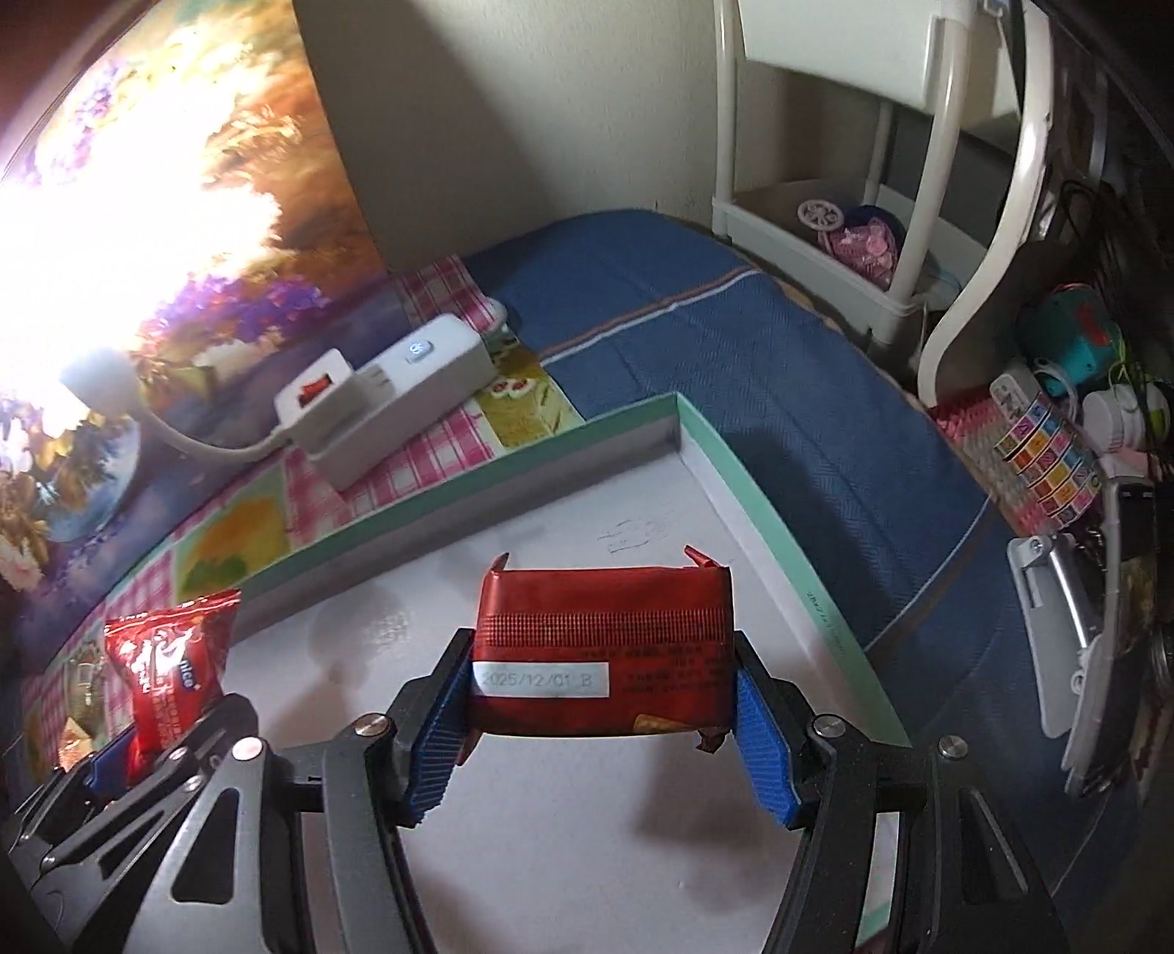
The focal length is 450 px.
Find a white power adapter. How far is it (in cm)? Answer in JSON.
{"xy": [348, 419], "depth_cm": 20.6}
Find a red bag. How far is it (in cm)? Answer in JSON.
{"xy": [629, 650], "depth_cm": 9.8}
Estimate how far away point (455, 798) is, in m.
0.145
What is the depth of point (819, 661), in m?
0.157
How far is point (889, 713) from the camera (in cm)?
12.1
